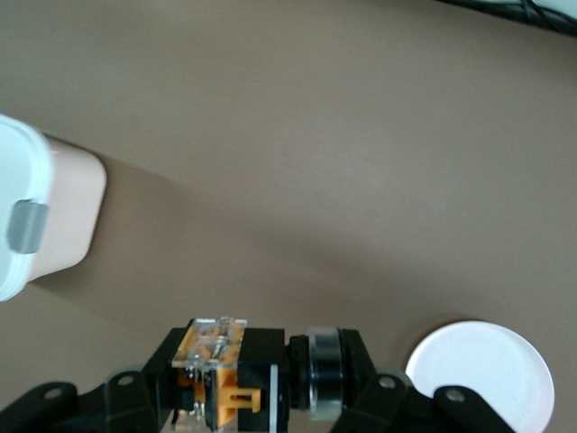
I'd like the distance from the camera to the spot at (115,89). Reply in plain English. About 0.567 m from the camera.
What's the z-distance of the spot at (83,290) from the camera? Reply in plain English. Close to 0.591 m.
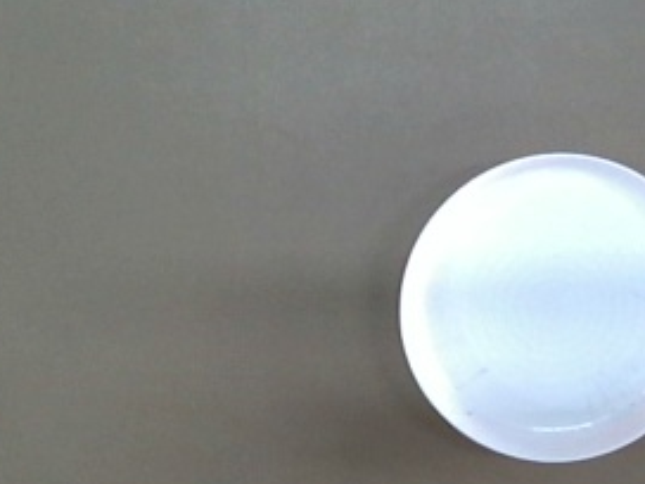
I'd like the distance from the camera to the spot at (537,387). Reply in plain English. About 0.550 m from the camera.
What's the z-distance of the spot at (520,390) from the camera? Reply in plain English. Close to 0.551 m.
